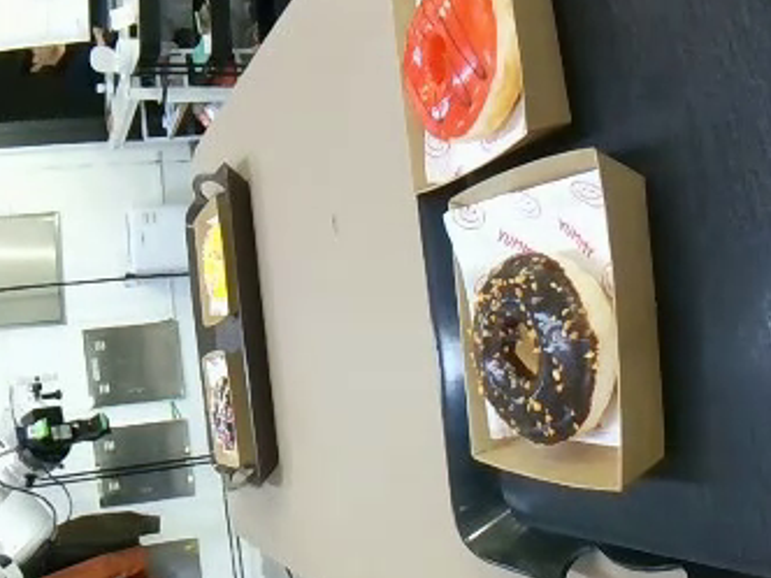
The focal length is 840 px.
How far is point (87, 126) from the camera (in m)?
4.180
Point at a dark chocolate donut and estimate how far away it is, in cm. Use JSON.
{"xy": [525, 300], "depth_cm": 38.6}
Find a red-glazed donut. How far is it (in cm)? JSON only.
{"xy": [458, 68], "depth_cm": 41.9}
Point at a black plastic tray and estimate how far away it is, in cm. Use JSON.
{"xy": [681, 70], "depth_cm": 31.6}
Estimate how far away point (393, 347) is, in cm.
63.4
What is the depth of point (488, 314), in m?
0.415
